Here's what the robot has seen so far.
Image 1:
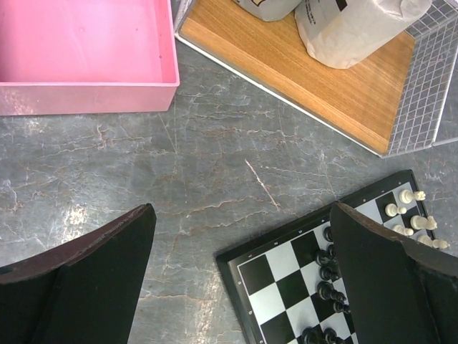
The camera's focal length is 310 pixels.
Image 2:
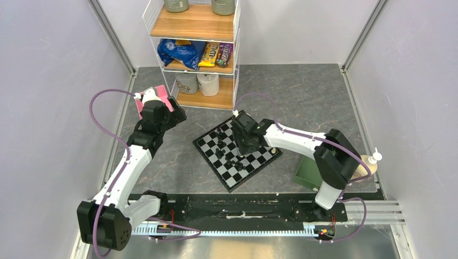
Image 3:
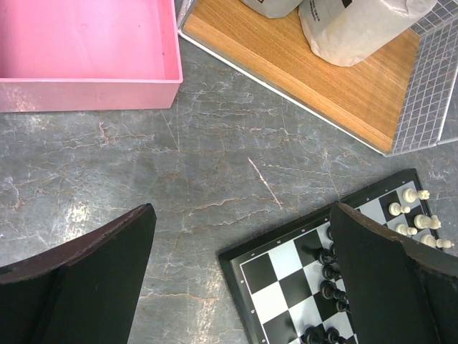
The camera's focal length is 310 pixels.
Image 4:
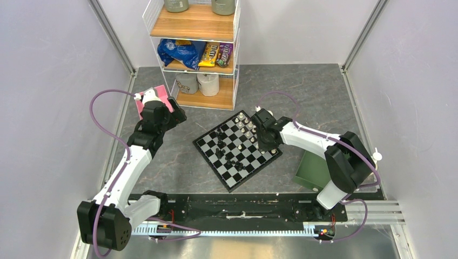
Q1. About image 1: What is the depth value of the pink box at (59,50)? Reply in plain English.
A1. 29.5 centimeters from the camera.

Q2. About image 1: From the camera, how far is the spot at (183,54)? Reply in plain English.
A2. About 33.4 centimeters.

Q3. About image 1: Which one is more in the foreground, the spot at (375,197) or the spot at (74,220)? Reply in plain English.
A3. The spot at (74,220), it seems.

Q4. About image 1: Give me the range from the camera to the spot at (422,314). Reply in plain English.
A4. 7.0 centimeters or so.

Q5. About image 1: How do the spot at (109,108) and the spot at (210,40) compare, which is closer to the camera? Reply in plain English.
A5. The spot at (109,108) is closer to the camera.

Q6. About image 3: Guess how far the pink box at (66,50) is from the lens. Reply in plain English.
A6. Close to 29.4 centimeters.

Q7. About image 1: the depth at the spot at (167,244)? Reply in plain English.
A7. Somewhere near 30.5 centimeters.

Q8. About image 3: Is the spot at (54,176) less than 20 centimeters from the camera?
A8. No.

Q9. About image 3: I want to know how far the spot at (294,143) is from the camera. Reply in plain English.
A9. It's about 36.0 centimeters away.

